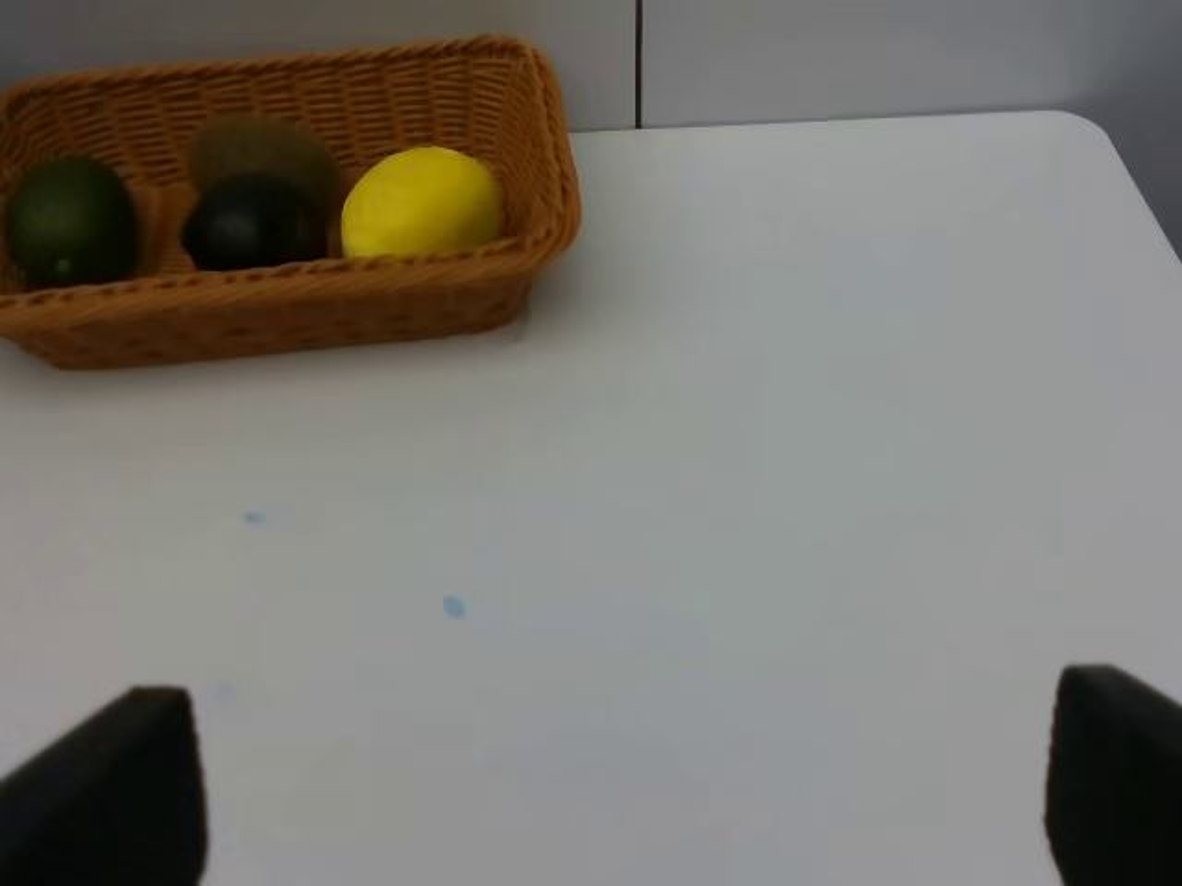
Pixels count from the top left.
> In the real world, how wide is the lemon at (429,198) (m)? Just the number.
0.075
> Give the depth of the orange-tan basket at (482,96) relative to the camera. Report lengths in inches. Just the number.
24.6
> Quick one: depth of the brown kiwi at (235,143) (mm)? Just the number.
582
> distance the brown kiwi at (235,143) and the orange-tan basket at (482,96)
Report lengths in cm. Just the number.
13.7
